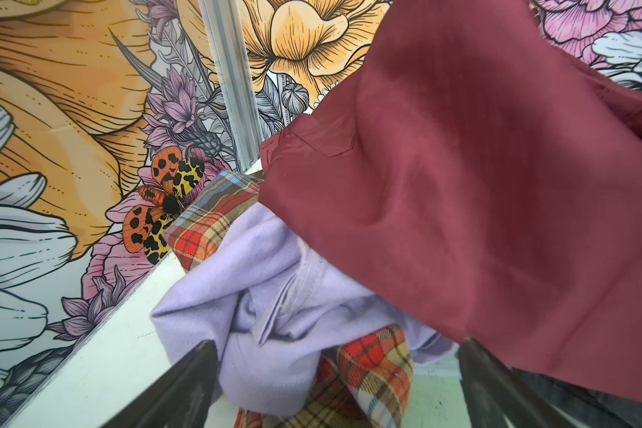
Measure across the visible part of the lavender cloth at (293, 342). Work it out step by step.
Real span ≈ 7.6 cm
Edge pixels: (247, 408), (343, 274)
Span in the image = √((343 − 247)² + (408 − 274)²) = 165 px
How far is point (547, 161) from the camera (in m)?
0.083
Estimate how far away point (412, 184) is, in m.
0.112
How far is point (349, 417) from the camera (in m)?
0.125
